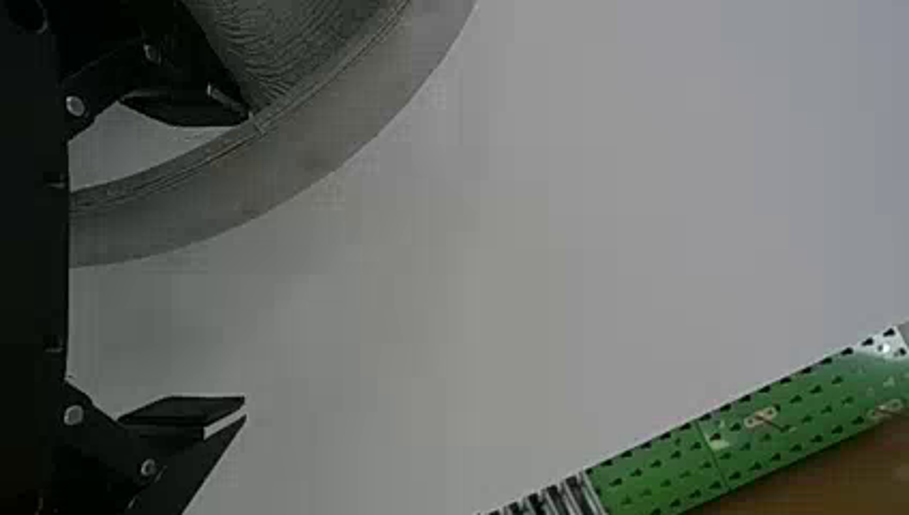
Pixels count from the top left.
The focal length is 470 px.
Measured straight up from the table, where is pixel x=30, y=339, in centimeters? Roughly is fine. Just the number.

15

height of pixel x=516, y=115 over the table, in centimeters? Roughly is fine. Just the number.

0

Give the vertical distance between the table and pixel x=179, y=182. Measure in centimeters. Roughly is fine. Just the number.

11

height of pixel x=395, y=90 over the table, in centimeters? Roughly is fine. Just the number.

10

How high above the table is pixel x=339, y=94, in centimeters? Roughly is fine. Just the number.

11

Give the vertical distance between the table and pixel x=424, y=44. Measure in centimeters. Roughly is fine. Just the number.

10

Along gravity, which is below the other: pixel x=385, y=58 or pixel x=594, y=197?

pixel x=594, y=197

